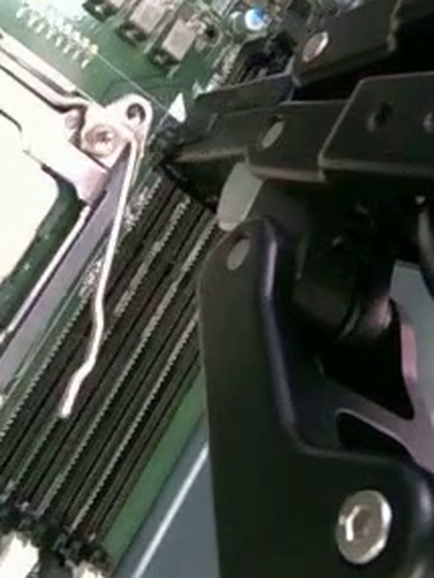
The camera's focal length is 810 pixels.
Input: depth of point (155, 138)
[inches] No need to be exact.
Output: 9 inches
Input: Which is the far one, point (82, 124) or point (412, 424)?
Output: point (82, 124)
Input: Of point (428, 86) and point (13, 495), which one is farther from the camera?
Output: point (13, 495)
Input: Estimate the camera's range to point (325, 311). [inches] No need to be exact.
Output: 4 inches
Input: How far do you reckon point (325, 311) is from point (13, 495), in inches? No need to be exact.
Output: 5 inches
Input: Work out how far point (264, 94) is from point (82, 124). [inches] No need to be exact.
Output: 3 inches
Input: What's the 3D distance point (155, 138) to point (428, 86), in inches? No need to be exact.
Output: 5 inches
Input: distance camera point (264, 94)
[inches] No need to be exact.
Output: 5 inches
